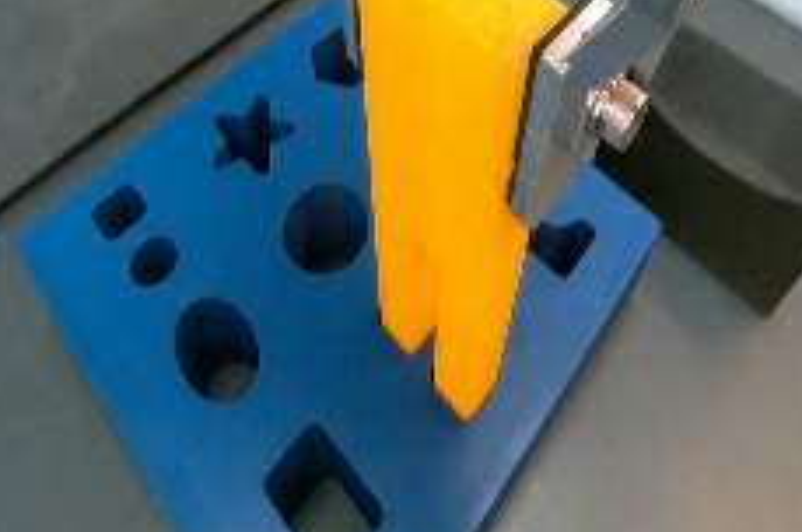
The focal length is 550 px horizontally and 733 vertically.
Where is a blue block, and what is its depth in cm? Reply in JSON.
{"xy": [232, 246], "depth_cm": 26.3}
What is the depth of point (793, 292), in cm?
31.3
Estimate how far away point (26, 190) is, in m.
0.340
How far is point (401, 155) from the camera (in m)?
0.165
